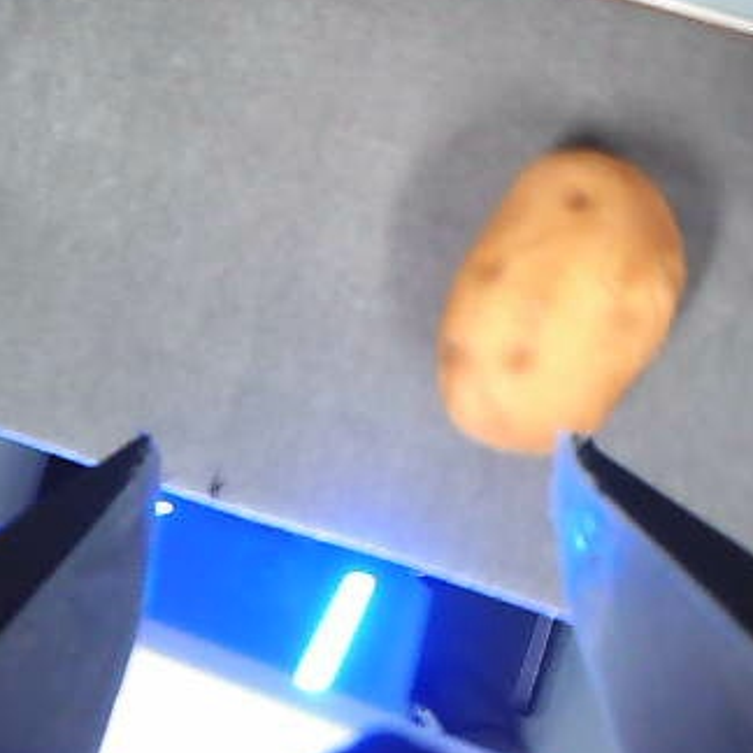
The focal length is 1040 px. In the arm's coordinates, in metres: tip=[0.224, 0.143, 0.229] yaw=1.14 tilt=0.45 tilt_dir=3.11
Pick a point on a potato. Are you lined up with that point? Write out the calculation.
Potato: pixel (568, 287)
Going straight down, the gripper lands at: (474, 377)
Error right in the image ~ 0.026 m
Error up in the image ~ 0.026 m
Image right, in the arm's axes = (cos(yaw), sin(yaw)) = (cos(1.14), sin(1.14)) = (0.418, 0.909)
Image up, in the arm's axes = (-sin(yaw), cos(yaw)) = (-0.909, 0.418)
Move = error right * image right + error up * image up = 0.026 * (0.418, 0.909) + 0.026 * (-0.909, 0.418) = (-0.013, 0.035) m
New position = tip + move = (0.224, 0.143) + (-0.013, 0.035) = (0.211, 0.178) m
Length of the move = sqrt((-0.013)**2 + 0.035**2) = 0.037 m
Lined up (within 0.02 m)? 0.037 >= 0.02, so no
